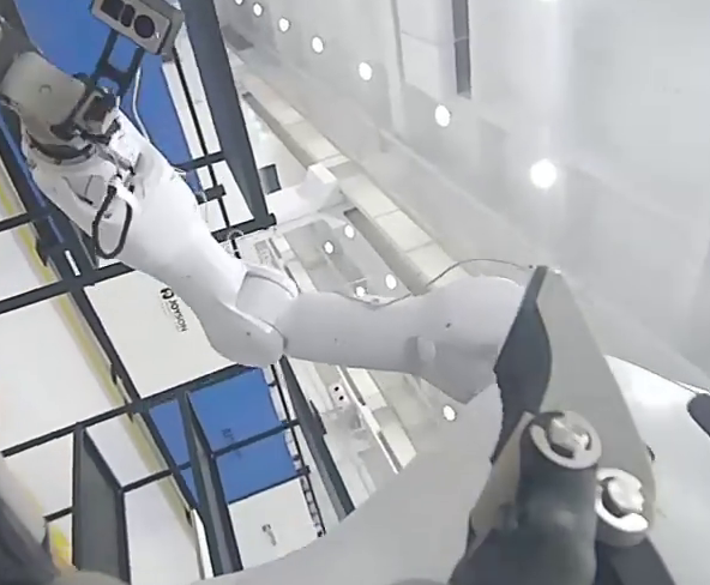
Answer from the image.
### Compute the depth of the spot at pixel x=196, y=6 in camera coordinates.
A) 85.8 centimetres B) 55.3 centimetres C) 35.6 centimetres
A

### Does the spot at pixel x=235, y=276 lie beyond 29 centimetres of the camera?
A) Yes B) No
A

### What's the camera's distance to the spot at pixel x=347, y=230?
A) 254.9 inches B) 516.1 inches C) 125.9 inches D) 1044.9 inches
A

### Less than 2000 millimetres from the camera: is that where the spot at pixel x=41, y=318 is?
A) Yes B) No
B

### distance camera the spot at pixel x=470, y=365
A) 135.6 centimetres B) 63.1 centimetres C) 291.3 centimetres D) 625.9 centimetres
B

